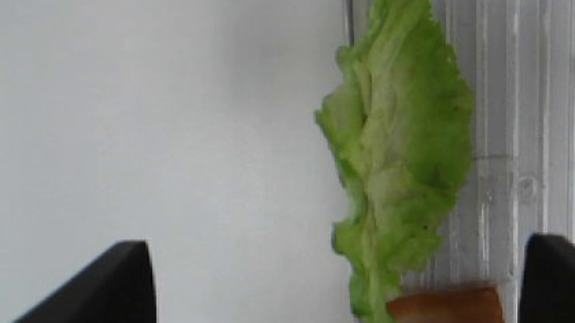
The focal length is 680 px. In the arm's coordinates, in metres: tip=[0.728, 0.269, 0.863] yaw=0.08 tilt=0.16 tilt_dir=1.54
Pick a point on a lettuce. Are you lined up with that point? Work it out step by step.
Lettuce: pixel (395, 123)
Going straight down, the gripper lands at: (323, 120)
Gap right in the picture ≈ 0.024 m
Gap up in the picture ≈ 0.003 m
Picture right, in the arm's axes = (cos(yaw), sin(yaw)) = (cos(0.08), sin(0.08)) = (0.997, 0.080)
Picture up, in the arm's axes = (-sin(yaw), cos(yaw)) = (-0.080, 0.997)
Move = gap right * picture right + gap up * picture up = 0.024 * (0.997, 0.080) + 0.003 * (-0.080, 0.997) = (0.024, 0.005) m
New position = tip + move = (0.728, 0.269) + (0.024, 0.005) = (0.752, 0.274) m
Length of the move = sqrt(0.024^2 + 0.005^2) = 0.025 m
Lined up (within 0.02 m)? 0.025 >= 0.02, so no
